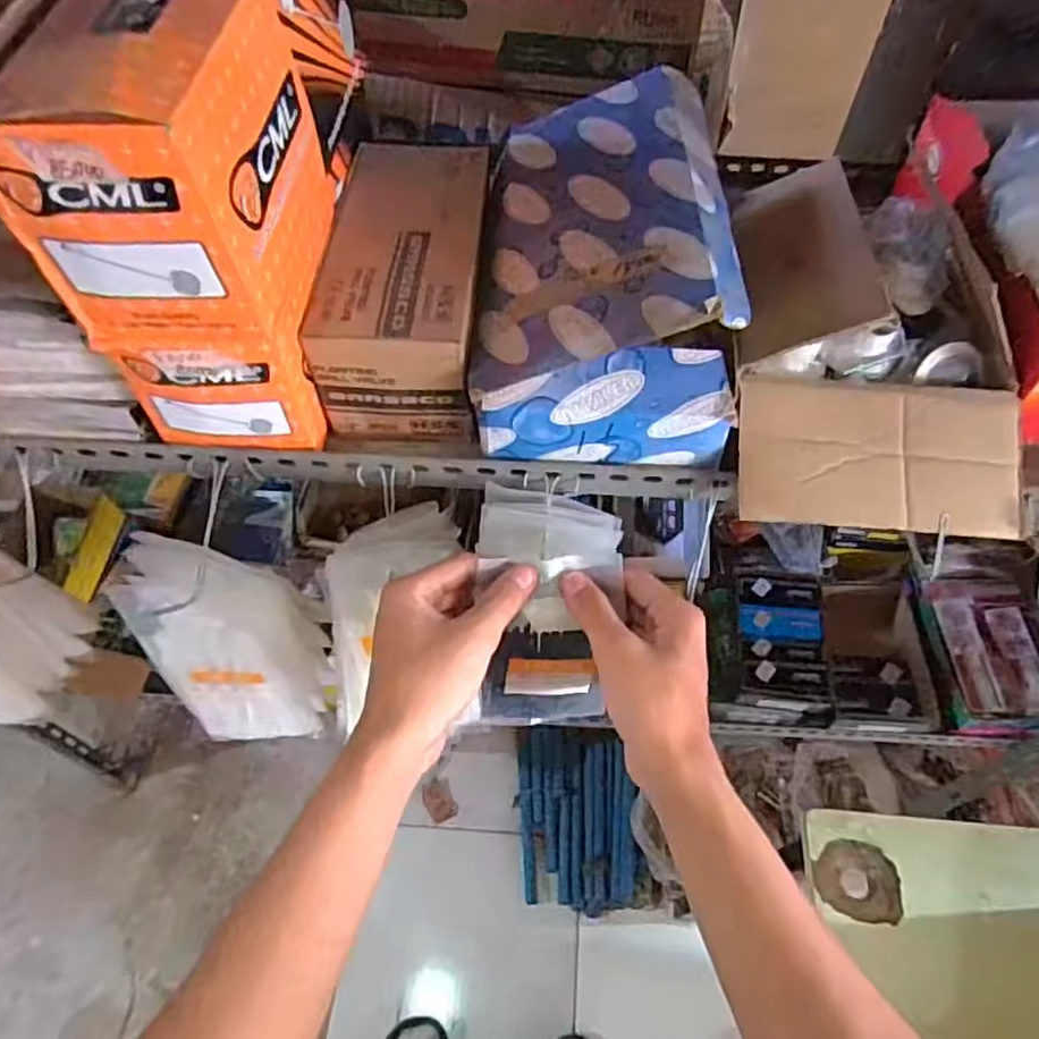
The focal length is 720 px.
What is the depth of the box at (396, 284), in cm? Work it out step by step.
Opposite edges: (407, 145), (379, 391)
True size ~ 18.9 cm
Apparent size = sqrt((407 - 379)**2 + (391 - 145)**2) = 248 px
Depth = focal length * true size / apparent size = 720 * 18.9 / 248 = 54.9 cm
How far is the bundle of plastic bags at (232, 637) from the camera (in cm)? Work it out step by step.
Opposite edges: (149, 532), (312, 736)
True size ~ 21.6 cm
Apparent size = sqrt((312 - 149)**2 + (736 - 532)**2) = 261 px
Depth = focal length * true size / apparent size = 720 * 21.6 / 261 = 59.6 cm
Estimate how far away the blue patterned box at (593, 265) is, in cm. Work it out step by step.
Opposite edges: (640, 72), (638, 464)
True size ~ 29.7 cm
Apparent size = sqrt((640 - 638)**2 + (464 - 72)**2) = 392 px
Depth = focal length * true size / apparent size = 720 * 29.7 / 392 = 54.6 cm
